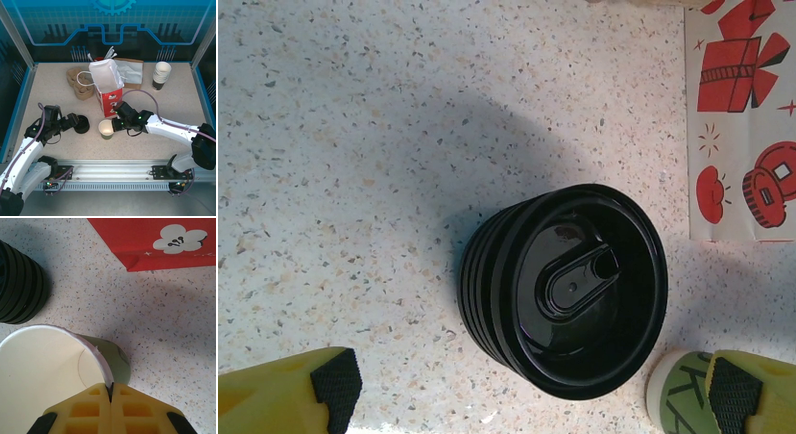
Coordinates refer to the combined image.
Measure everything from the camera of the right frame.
- Is the separation between the cup at pixel (x=679, y=395) and the tool tip below 30 centimetres? (Y/N)
- Y
